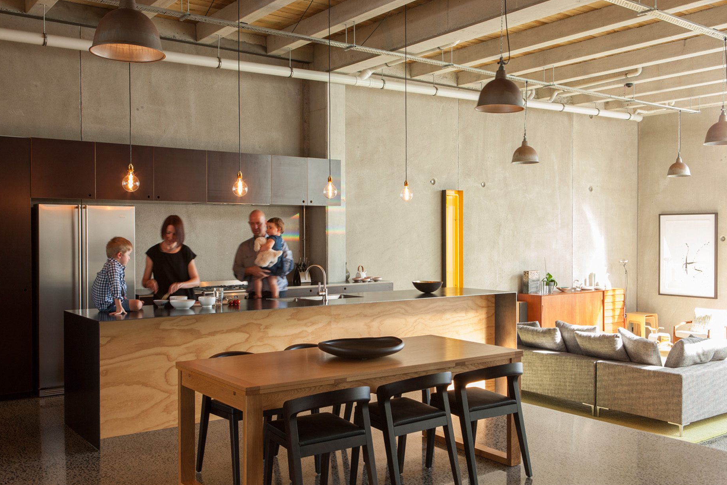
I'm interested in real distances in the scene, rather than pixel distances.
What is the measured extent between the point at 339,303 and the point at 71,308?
9.21ft

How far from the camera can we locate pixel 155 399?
16.2 feet

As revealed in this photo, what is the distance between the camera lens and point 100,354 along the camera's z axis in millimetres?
4633

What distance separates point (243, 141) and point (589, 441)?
537cm

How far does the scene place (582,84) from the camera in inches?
391

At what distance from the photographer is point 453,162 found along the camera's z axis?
992 cm

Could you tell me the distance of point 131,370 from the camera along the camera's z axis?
4.80 meters

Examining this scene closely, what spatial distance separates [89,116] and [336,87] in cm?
314

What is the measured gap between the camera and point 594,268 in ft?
39.6

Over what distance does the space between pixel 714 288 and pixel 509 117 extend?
4.93 metres

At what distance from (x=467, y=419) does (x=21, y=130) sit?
5521 millimetres

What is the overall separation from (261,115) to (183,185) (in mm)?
1647

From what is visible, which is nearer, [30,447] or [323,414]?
[323,414]

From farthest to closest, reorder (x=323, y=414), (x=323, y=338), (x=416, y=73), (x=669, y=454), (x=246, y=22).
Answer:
(x=416, y=73) > (x=246, y=22) > (x=323, y=338) > (x=669, y=454) > (x=323, y=414)

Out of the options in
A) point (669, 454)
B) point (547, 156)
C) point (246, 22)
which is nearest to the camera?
point (669, 454)

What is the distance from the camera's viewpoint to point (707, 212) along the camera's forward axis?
453 inches

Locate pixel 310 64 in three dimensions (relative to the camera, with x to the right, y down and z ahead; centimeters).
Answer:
(-73, -245, 856)

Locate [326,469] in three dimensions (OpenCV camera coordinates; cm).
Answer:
(-22, 133, 364)

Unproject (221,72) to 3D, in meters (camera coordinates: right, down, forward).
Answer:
(-1.79, -2.13, 7.78)

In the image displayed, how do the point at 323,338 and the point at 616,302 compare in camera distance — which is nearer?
the point at 323,338

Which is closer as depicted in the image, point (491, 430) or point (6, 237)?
point (491, 430)

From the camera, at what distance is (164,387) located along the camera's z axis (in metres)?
4.98

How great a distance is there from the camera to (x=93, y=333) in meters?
4.61
